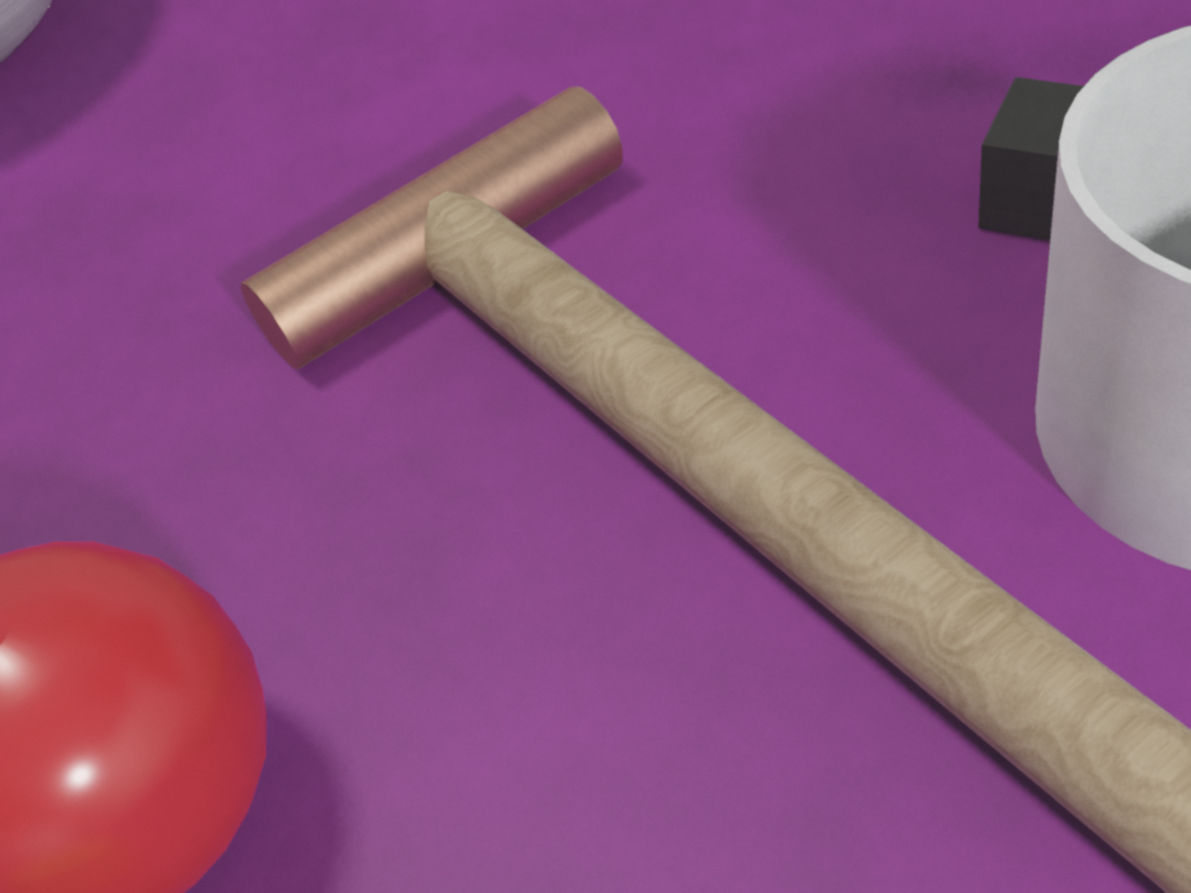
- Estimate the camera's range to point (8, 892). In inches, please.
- 9.6 inches.
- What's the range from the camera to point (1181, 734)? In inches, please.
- 9.8 inches.
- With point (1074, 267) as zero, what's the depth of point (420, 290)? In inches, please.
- 4.5 inches.
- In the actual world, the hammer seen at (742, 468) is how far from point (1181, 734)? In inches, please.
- 4.0 inches.
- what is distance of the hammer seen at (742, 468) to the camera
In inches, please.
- 12.1 inches.
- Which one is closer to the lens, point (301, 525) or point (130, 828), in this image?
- Point (130, 828).
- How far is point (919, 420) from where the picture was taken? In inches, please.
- 13.3 inches.
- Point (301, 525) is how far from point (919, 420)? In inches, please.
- 5.9 inches.
